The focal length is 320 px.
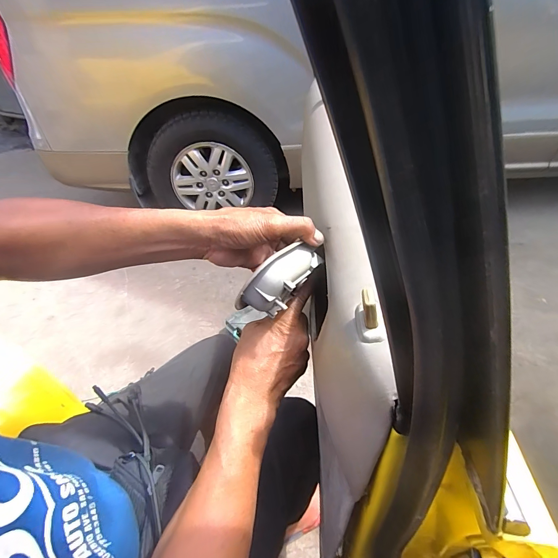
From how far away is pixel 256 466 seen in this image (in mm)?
318

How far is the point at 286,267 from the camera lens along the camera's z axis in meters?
0.315

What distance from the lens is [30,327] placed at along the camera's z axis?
1382 millimetres

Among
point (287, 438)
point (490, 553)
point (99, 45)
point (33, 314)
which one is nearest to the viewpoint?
point (490, 553)

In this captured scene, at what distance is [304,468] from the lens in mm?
539

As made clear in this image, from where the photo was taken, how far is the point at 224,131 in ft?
4.767

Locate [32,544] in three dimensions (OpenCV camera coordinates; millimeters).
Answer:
(-185, 199, 241)

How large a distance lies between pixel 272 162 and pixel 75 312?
1142 millimetres

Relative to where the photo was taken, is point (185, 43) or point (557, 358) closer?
point (557, 358)

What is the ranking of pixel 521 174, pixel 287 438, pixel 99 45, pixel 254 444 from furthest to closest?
pixel 521 174
pixel 99 45
pixel 287 438
pixel 254 444

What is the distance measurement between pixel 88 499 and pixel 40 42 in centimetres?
178.1

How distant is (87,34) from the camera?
3.959 feet

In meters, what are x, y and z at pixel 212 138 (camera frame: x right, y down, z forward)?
(-0.304, -0.647, 1.471)

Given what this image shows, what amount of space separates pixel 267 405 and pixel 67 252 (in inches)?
9.92

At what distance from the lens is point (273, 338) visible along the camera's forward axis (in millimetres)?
352

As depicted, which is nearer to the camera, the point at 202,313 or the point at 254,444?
the point at 254,444

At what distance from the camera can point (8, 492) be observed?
0.778 ft

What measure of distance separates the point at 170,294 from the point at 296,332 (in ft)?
4.062

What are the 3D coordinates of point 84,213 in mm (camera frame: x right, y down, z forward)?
(-193, -65, 317)

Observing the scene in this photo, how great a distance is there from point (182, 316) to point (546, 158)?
1.816 metres

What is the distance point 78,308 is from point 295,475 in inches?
52.45

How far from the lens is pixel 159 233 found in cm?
32.4

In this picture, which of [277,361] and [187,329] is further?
[187,329]
